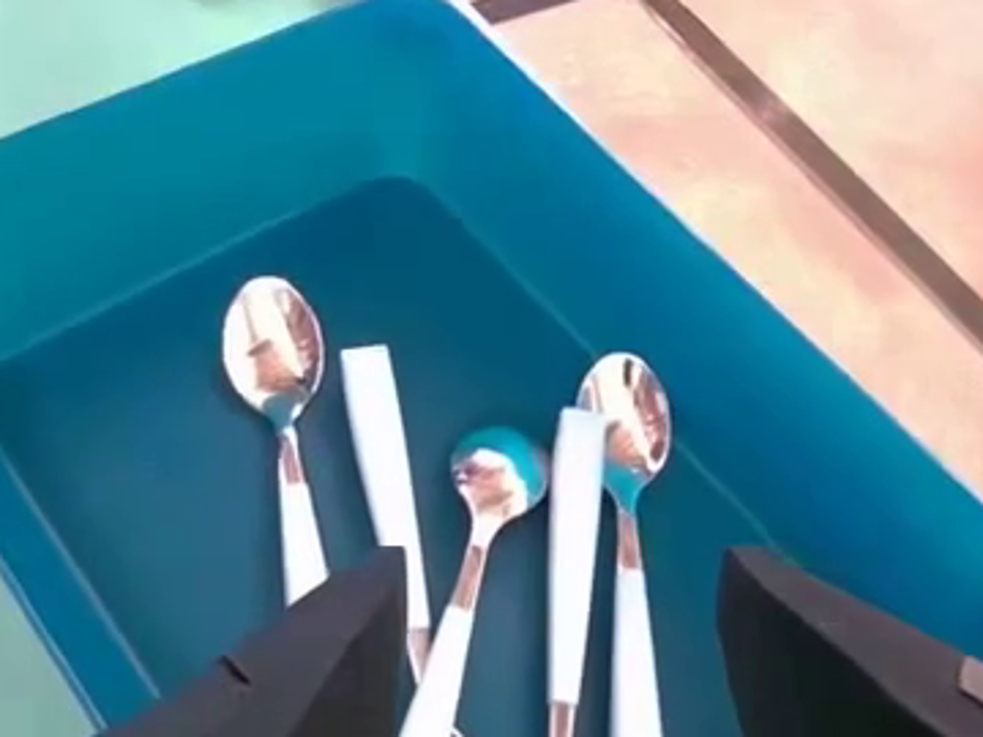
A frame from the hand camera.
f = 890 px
Measured from the camera, the shiny spoon seen at 271,337 is 26.9 centimeters away.
With respect to the gripper tips, the lateral displacement of the shiny spoon seen at 271,337 is 8.1 centimeters to the left.
